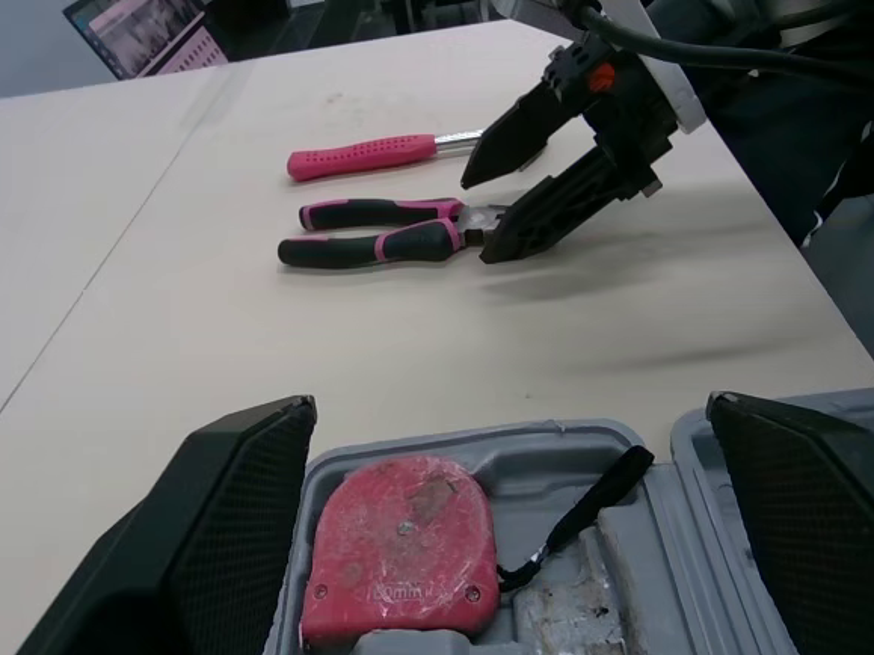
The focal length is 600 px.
The red tape measure @ <402, 545> has a width of 60 millimeters.
The camera is separated from the red tape measure @ <402, 545> by 193 millimeters.
